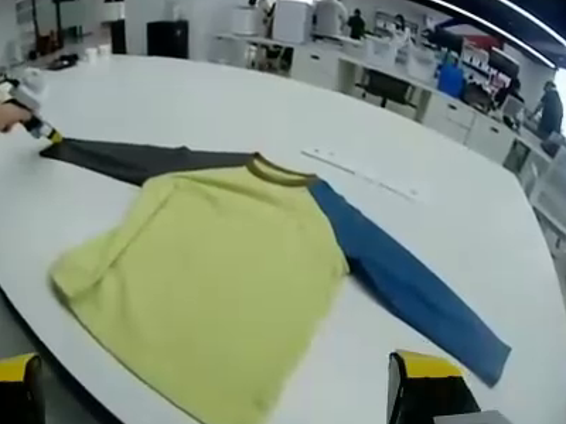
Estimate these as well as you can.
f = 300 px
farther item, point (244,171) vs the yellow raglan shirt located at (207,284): point (244,171)
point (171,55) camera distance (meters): 2.46
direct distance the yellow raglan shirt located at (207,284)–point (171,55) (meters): 2.82
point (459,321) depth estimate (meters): 0.35
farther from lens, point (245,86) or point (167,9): point (167,9)
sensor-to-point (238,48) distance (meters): 3.09
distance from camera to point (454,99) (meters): 1.96
